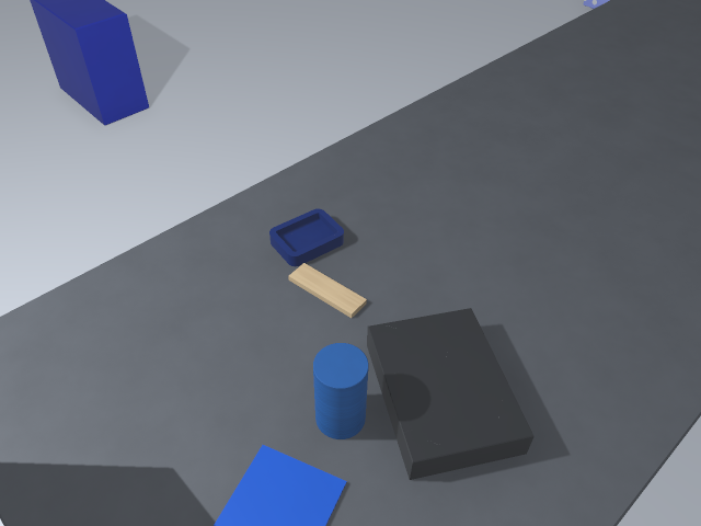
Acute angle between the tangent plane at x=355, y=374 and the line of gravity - 90 deg
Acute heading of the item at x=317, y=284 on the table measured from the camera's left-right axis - 38 deg
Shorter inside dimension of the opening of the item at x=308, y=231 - 4 cm
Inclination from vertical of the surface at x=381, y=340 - 90 deg
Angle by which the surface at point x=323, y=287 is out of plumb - 90 deg
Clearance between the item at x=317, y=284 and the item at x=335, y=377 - 10 cm
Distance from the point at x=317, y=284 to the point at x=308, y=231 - 9 cm
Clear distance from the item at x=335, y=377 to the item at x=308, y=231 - 18 cm
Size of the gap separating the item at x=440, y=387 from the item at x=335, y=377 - 2 cm
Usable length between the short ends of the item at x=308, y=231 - 6 cm
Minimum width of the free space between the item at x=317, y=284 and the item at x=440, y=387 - 4 cm
